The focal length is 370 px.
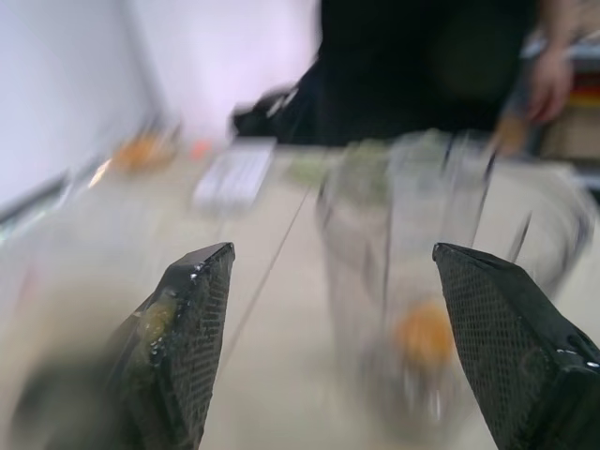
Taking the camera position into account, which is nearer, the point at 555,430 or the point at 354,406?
the point at 555,430

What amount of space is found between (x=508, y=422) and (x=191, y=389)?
0.057 metres

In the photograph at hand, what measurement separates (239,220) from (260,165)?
0.129m

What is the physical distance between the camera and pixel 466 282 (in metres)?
0.085

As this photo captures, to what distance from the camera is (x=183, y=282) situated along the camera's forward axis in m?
0.069

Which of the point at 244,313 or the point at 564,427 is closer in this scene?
the point at 564,427

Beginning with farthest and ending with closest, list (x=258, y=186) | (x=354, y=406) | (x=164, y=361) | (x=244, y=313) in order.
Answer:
(x=258, y=186), (x=244, y=313), (x=354, y=406), (x=164, y=361)

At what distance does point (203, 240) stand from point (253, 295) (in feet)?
0.391

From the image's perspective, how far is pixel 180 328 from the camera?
60mm

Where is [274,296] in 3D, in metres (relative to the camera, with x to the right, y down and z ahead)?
(-0.025, 0.070, 0.365)

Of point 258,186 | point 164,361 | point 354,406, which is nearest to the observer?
point 164,361

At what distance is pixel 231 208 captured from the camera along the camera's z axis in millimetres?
507

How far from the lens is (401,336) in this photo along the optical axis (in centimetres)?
28.4

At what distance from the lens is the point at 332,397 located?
27.8 centimetres

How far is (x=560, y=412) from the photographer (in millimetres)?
57

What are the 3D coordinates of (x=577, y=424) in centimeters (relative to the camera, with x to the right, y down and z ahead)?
(4.3, 3.0, 5.6)

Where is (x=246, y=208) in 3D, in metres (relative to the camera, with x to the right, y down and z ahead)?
(-0.073, -0.024, 0.504)

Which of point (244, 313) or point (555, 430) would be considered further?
point (244, 313)

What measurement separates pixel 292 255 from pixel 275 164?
250 mm

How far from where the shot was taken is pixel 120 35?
2.708 ft

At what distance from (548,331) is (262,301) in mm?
316

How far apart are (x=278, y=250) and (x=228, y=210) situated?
0.393 feet

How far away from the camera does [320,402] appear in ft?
0.905
